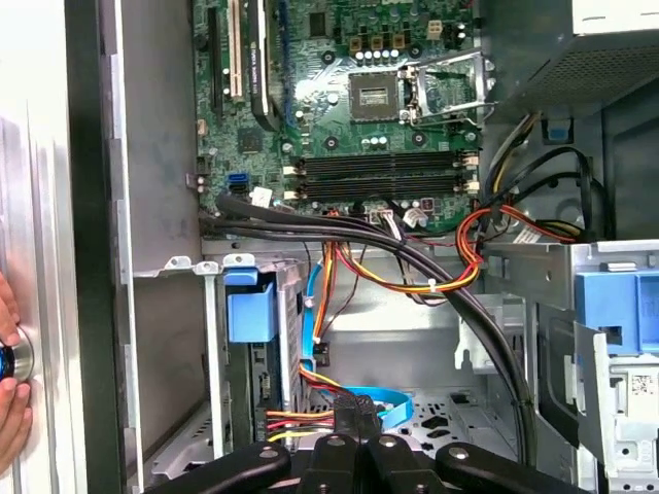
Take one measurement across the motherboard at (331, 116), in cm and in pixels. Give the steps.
Physical size ≈ 24.1 cm
Opposite edges: (198, 116), (475, 116)
Size in pixels = 475 − 198 = 277 px
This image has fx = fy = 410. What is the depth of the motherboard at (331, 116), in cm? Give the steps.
Distance from the camera = focal length × physical size ÷ size in pixels = 410 × 24.1 ÷ 277 = 35.7 cm
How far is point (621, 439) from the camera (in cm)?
20.0
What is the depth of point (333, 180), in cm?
34.9
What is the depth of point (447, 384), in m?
0.365
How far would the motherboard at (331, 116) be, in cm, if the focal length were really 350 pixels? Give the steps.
Distance from the camera = focal length × physical size ÷ size in pixels = 350 × 24.1 ÷ 277 = 30.5 cm
